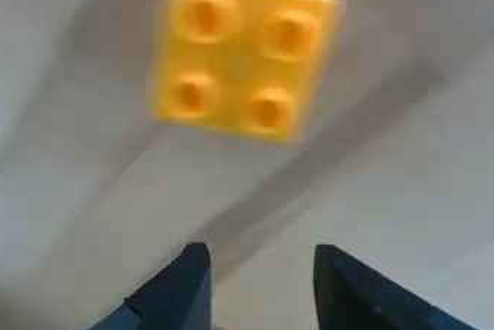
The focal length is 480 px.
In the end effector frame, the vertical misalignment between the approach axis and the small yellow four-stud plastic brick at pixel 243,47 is 1.9 inches up.
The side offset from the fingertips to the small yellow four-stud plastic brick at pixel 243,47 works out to 0.2 inches to the left.
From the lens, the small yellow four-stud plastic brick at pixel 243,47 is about 3.6 inches away.
